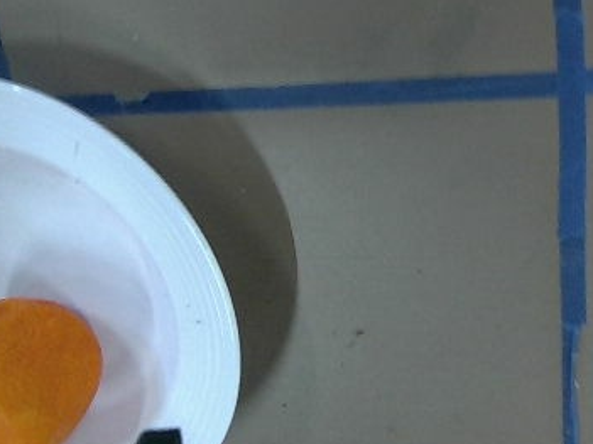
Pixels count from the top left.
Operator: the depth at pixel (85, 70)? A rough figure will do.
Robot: Around 342 millimeters.
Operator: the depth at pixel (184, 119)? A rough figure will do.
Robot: Around 337 millimeters.
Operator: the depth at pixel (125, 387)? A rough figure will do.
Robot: Around 394 millimeters.
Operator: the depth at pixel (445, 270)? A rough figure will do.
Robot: Around 329 millimeters.
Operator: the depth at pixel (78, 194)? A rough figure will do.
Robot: Around 351 millimeters.
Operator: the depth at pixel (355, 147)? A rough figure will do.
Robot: Around 319 millimeters.
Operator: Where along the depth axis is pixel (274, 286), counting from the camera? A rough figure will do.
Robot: About 357 millimeters.
